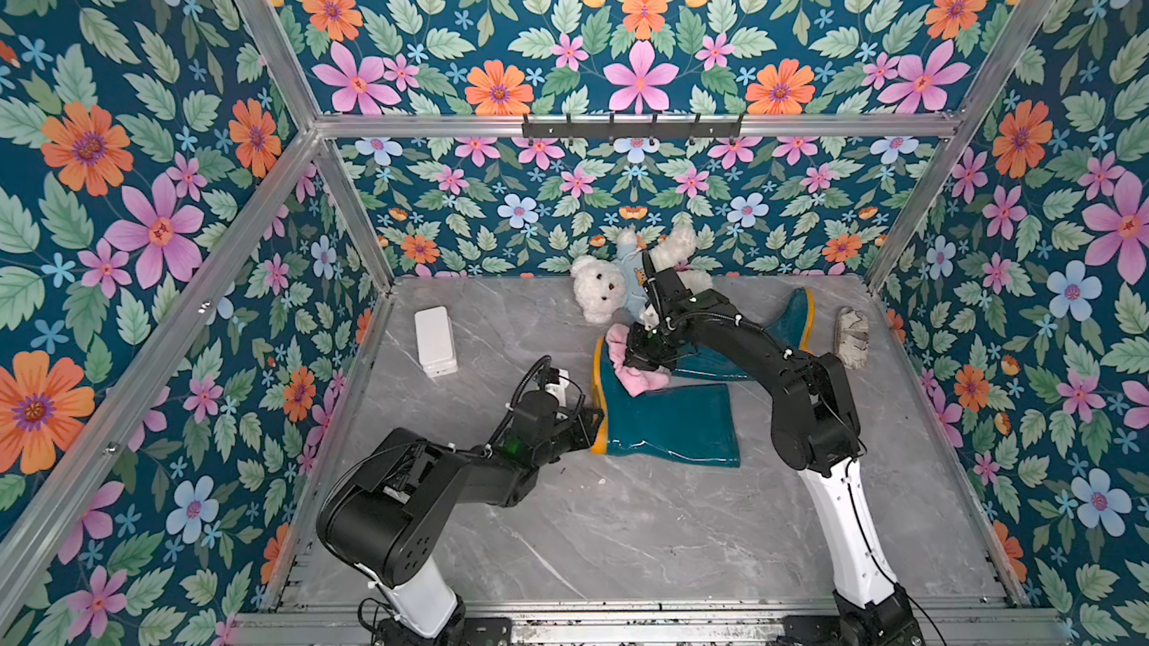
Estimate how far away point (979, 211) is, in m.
0.93
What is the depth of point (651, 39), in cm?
84.8
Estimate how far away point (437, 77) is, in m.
0.89
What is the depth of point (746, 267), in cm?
124.0
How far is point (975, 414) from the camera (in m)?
0.95
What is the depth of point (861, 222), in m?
1.14
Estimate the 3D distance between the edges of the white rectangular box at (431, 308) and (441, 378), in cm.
15.7
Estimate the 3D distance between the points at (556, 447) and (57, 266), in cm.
62.0
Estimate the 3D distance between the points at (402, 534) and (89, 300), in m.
0.45
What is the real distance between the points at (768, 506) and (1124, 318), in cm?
55.8
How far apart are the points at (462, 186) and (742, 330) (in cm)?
67.2
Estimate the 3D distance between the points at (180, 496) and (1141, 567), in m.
1.26
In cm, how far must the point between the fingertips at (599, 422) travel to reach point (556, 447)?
14.8
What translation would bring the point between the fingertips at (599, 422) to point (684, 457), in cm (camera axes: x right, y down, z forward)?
15.2, 5.9, -2.0
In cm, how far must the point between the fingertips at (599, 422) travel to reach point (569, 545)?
21.4
